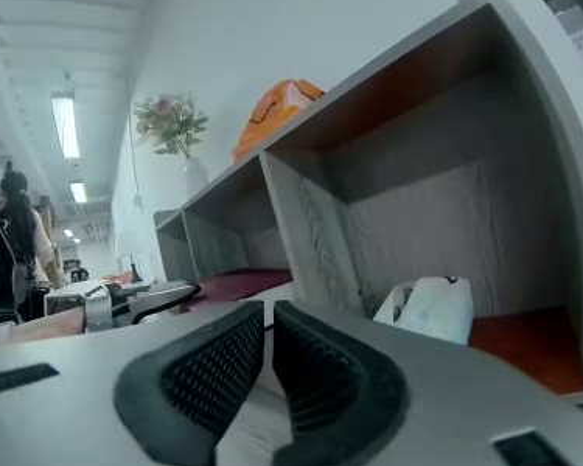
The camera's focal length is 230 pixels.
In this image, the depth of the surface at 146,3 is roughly 40.9 in.
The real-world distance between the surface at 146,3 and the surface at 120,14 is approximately 10.2 in.
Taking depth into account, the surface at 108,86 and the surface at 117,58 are 18.0 in apart.
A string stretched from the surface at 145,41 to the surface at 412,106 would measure 71.6 in.
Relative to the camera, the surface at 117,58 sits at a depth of 57.9 in.
